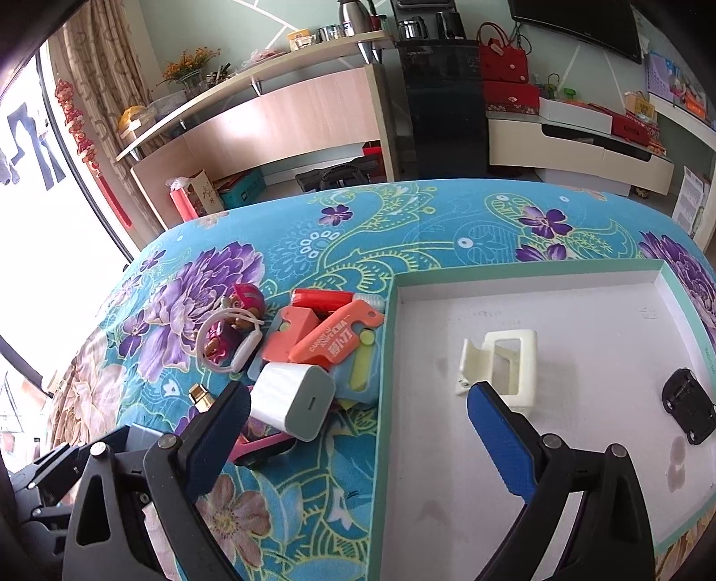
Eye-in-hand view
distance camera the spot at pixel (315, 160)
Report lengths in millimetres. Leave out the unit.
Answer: 1468
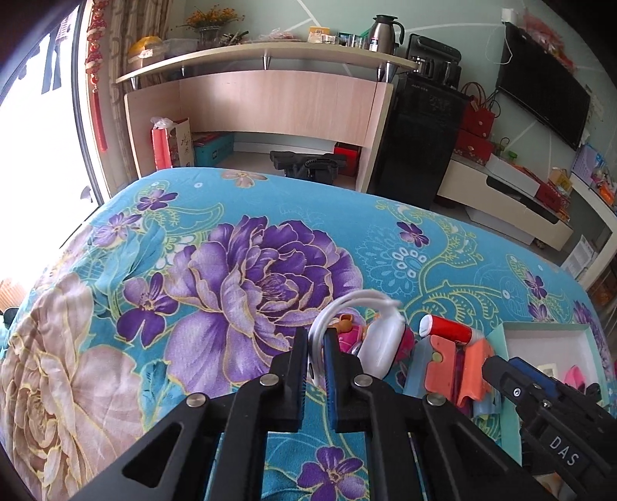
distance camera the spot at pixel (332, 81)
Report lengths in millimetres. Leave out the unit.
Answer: 929
